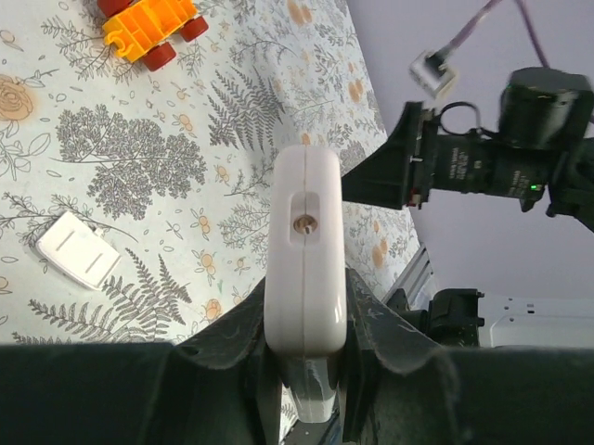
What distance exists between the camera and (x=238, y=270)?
1.295 feet

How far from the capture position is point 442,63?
37.8 centimetres

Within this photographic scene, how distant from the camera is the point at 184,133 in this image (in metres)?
0.375

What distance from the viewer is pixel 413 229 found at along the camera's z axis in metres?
0.848

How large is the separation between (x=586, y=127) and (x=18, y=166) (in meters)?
0.428

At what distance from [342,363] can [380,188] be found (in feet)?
1.019

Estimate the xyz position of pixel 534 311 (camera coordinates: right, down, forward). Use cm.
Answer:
(31.0, 11.7, 49.8)

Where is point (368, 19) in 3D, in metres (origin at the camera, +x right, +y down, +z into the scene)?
(0.148, -0.415, 0.809)

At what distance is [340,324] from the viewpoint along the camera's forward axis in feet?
0.264

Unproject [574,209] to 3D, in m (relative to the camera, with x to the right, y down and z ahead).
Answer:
(0.258, -0.012, 0.351)

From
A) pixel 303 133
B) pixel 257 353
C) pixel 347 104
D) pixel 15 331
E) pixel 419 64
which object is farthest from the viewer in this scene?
pixel 347 104

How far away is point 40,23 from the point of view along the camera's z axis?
287 mm

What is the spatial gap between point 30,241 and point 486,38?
2.534ft

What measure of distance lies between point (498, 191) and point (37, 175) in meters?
0.378

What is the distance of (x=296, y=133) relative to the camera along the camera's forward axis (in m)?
0.537

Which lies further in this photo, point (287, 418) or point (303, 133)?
point (303, 133)

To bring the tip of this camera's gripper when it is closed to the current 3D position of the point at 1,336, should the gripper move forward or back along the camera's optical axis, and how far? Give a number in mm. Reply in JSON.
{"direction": "forward", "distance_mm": 83}

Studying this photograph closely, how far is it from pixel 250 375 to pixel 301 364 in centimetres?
2.1

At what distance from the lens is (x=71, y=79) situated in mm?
296

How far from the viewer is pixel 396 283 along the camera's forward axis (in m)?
0.714

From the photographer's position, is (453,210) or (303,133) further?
(453,210)

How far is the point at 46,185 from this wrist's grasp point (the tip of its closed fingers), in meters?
0.212

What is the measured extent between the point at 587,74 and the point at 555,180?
444 millimetres

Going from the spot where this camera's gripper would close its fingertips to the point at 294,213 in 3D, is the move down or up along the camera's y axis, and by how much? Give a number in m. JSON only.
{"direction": "up", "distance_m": 0.022}

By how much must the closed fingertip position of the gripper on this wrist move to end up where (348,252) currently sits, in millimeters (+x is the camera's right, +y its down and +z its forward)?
(69, 24, 438)

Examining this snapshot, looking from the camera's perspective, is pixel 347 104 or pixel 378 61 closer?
pixel 347 104

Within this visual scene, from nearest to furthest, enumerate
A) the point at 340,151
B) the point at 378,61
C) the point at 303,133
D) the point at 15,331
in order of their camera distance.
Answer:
the point at 15,331, the point at 303,133, the point at 340,151, the point at 378,61
